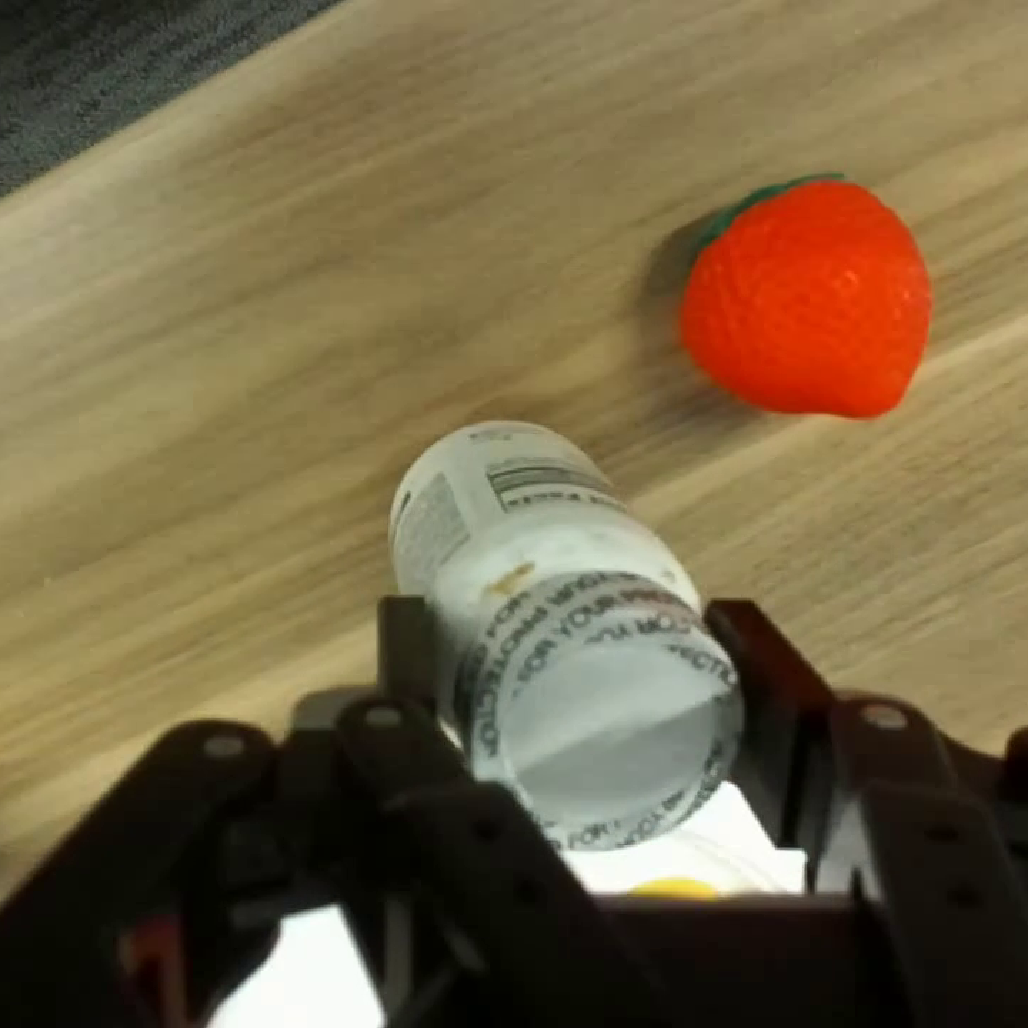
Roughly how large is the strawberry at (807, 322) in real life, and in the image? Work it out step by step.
Physical size ≈ 4.7 cm
Edges: (746, 197), (855, 419)
Apparent size = √((855 - 746)² + (419 - 197)²) = 247 px
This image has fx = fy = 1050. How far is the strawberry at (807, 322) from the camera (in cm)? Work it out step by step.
Distance = focal length × physical size / apparent size = 1050 × 4.7 / 247 = 20.0 cm
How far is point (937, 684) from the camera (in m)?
0.276
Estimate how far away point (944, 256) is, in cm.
22.8
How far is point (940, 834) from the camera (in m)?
0.096
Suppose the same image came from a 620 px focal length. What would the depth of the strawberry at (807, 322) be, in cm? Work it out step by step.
Distance = focal length × physical size / apparent size = 620 × 4.7 / 247 = 11.8 cm
